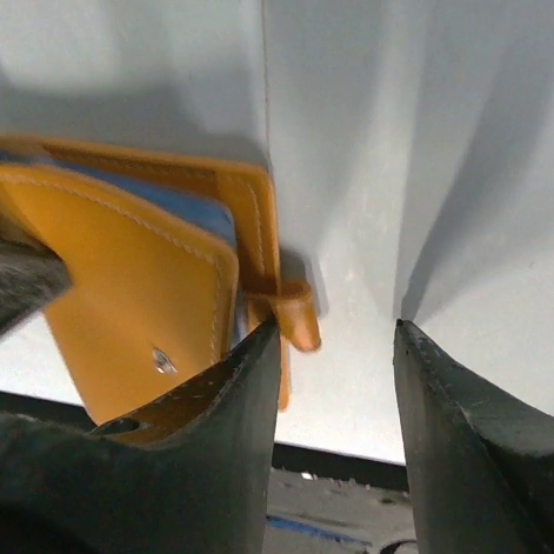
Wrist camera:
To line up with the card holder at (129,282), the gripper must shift left.
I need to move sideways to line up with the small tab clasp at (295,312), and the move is 1.1 centimeters to the left.
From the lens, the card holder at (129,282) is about 12.7 centimeters away.
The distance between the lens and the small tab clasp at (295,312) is 13.7 centimeters.
